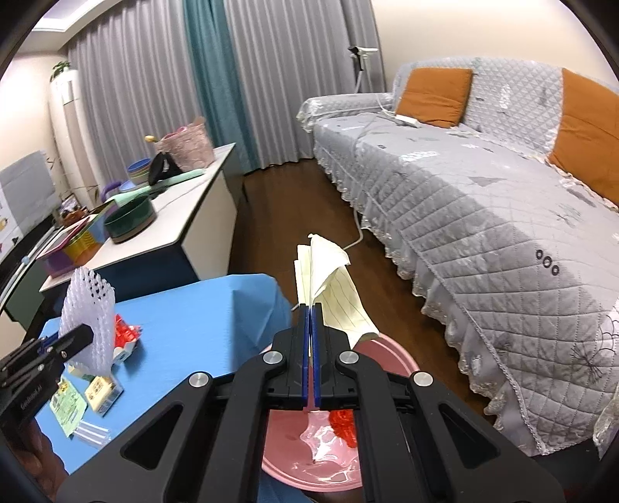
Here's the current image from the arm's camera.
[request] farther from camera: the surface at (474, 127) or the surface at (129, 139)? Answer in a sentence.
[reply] Between the surface at (474, 127) and the surface at (129, 139), the more distant from the lens is the surface at (129, 139).
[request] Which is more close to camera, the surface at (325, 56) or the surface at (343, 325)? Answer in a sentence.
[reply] Comparing the surface at (325, 56) and the surface at (343, 325), the smaller distance from the camera belongs to the surface at (343, 325).
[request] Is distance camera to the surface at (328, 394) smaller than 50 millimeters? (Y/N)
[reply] N
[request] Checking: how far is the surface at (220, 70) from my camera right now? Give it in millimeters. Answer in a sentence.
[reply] From where the picture was taken, the surface at (220, 70) is about 1464 millimeters away.
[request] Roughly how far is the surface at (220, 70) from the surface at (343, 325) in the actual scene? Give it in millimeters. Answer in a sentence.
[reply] From the surface at (220, 70) to the surface at (343, 325) it is 2215 millimeters.
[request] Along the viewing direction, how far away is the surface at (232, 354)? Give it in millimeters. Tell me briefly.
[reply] The depth of the surface at (232, 354) is 303 millimeters.
